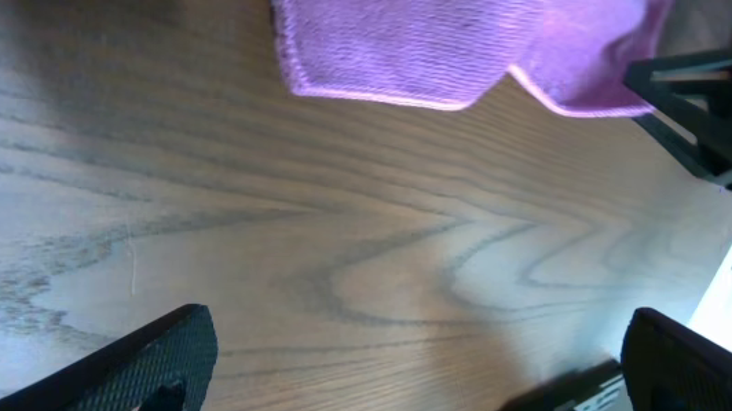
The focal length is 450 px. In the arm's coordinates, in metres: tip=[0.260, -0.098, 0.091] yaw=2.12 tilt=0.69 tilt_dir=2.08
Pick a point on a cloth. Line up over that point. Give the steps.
Cloth: at (421, 7)
Going straight down, the gripper lands at: (233, 159)
Gap right in the picture: about 0.075 m
Gap up in the picture: about 0.050 m
Picture right, in the arm's axes = (cos(yaw), sin(yaw)) = (cos(2.12), sin(2.12)) = (-0.522, 0.853)
Picture up, in the arm's axes = (-sin(yaw), cos(yaw)) = (-0.853, -0.522)
Move = gap right * picture right + gap up * picture up = 0.075 * (-0.522, 0.853) + 0.050 * (-0.853, -0.522) = (-0.082, 0.038) m
Target = tip + move = (0.260, -0.098) + (-0.082, 0.038) = (0.178, -0.060) m
Length of the move = sqrt((-0.082)^2 + 0.038^2) = 0.090 m
Lined up before the move (within 0.02 m)? 0.090 >= 0.02, so no
